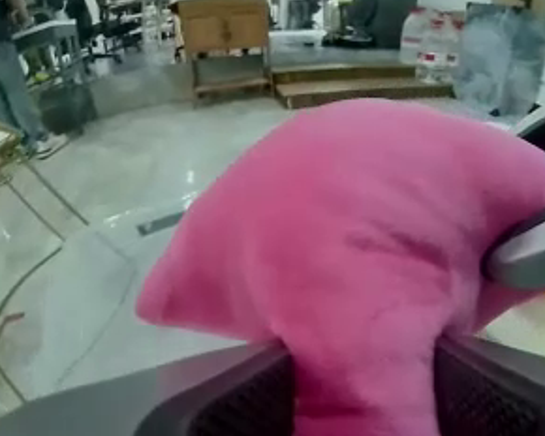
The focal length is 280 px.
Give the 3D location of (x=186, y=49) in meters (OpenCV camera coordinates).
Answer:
(-0.609, -1.071, 1.739)

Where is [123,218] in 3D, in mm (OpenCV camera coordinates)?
(-272, 4, 522)

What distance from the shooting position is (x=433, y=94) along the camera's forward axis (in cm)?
194.0

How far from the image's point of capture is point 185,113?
6.441 feet

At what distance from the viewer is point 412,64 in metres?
2.075

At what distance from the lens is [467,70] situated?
66.42 inches

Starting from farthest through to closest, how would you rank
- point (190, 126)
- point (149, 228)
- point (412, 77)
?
point (412, 77) → point (190, 126) → point (149, 228)

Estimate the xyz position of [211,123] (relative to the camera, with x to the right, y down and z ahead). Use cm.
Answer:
(-39.1, -57.5, 175.6)

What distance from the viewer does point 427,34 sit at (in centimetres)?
179.1

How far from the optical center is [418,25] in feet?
6.230

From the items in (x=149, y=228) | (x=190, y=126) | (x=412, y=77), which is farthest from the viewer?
(x=412, y=77)

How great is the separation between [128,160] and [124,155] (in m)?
0.096

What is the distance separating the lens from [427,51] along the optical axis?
1840 millimetres

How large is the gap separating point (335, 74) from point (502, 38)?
1282 millimetres

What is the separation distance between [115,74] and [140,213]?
2.127 m

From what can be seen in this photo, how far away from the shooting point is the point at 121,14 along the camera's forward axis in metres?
3.544

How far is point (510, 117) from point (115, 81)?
3.035 metres

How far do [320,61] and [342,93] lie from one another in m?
0.529

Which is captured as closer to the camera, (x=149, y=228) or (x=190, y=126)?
(x=149, y=228)

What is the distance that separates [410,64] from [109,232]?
8.377 ft

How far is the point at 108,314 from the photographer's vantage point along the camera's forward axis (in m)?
0.540

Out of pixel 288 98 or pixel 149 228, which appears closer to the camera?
pixel 149 228
